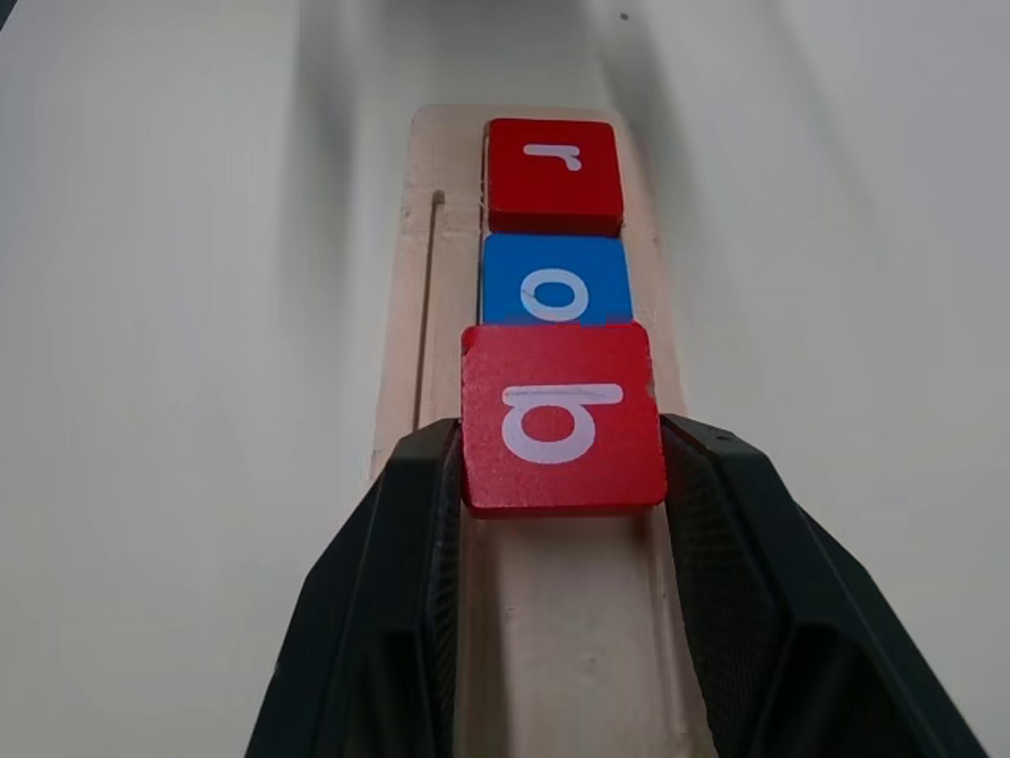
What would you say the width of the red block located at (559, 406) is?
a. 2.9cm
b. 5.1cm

a.

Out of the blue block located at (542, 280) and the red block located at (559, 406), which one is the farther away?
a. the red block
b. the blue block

b.

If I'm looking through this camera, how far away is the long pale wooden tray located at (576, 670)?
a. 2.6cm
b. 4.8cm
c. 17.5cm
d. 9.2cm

d.

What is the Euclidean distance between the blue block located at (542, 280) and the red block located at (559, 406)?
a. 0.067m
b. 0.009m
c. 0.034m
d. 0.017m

c.

